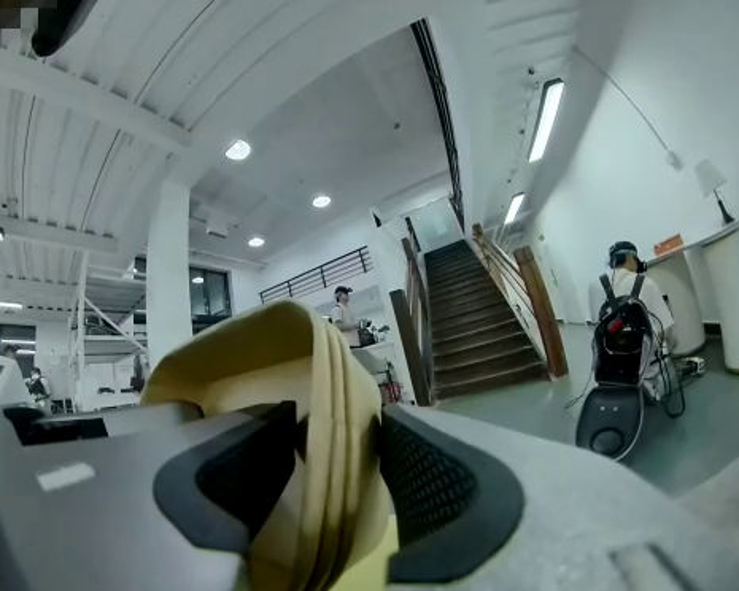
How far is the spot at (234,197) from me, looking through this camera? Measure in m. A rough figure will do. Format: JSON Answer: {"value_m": 5.6}
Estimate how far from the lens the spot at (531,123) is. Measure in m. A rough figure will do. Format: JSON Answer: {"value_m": 2.1}
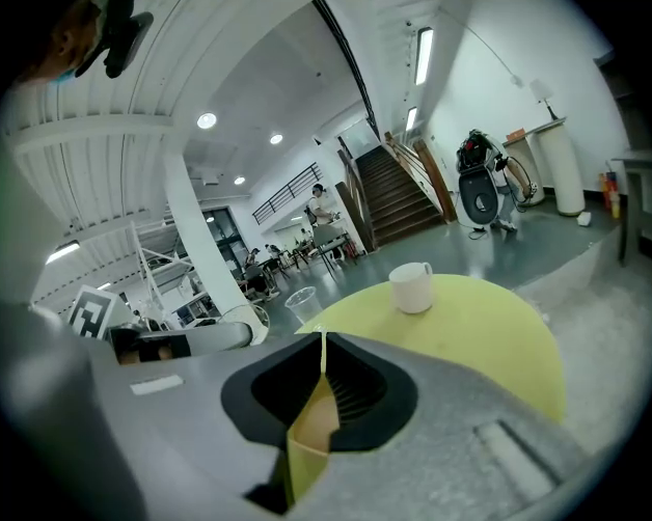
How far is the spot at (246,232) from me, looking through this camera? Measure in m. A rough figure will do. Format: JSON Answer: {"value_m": 7.1}
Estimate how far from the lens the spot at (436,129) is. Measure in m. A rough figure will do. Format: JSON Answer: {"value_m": 2.7}
